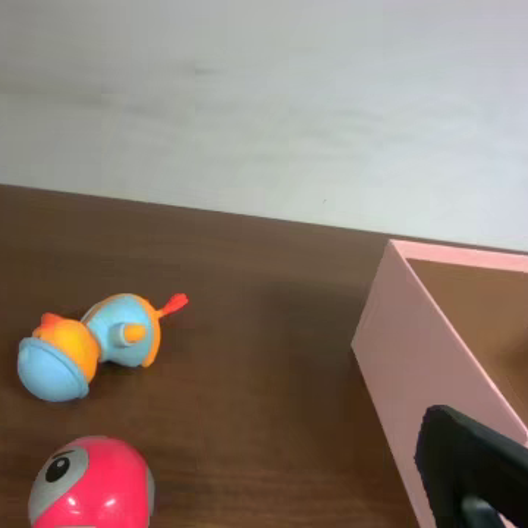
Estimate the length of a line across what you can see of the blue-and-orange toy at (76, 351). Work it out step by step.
Physical span ≈ 9.7 cm
Opposite edges: (18, 367), (158, 329)
Apparent span = sqrt((158 - 18)^2 + (367 - 329)^2) = 145 px
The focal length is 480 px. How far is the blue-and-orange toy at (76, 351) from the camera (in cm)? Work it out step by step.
Distance from the camera = focal length * physical span / apparent span = 480 * 9.7 / 145 = 32.1 cm
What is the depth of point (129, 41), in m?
0.540
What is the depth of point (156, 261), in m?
0.500
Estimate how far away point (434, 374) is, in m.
0.287
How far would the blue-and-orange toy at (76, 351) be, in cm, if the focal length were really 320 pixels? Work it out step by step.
Distance from the camera = focal length * physical span / apparent span = 320 * 9.7 / 145 = 21.4 cm
